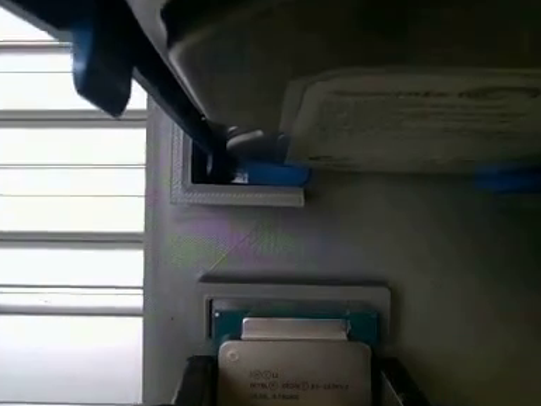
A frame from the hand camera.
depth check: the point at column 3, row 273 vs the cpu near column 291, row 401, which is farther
the point at column 3, row 273
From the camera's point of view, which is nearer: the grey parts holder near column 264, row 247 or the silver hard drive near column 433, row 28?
the silver hard drive
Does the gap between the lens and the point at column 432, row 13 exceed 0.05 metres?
no
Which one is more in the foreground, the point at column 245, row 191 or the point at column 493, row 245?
the point at column 245, row 191
